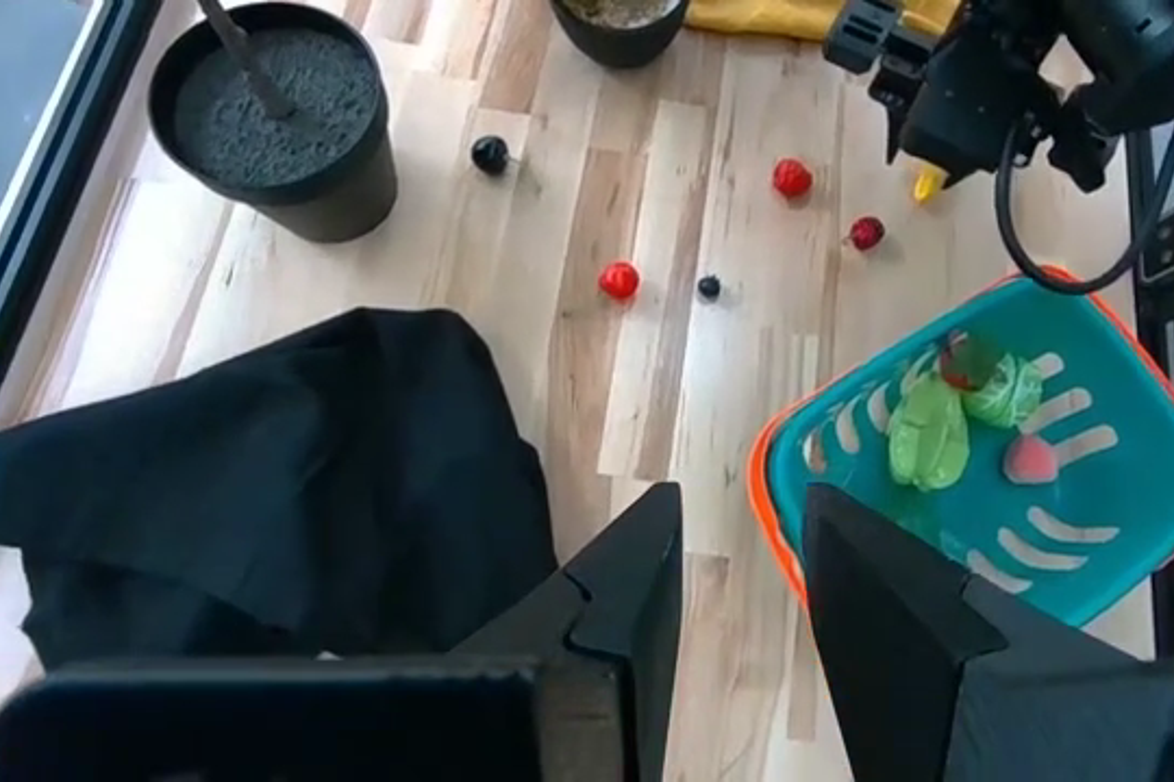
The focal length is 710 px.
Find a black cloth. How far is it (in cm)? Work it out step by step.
Pixel: (285, 507)
Endpoints: (33, 606), (520, 439)
Apparent size = sqrt((520 - 33)**2 + (606 - 439)**2) = 515 px
Actual size ~ 27.3 cm
Depth = focal length * actual size / apparent size = 710 * 27.3 / 515 = 37.6 cm
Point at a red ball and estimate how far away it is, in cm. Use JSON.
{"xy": [620, 281], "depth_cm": 45.4}
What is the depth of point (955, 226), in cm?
50.7
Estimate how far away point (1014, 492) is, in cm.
45.6
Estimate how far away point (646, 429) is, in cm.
44.9
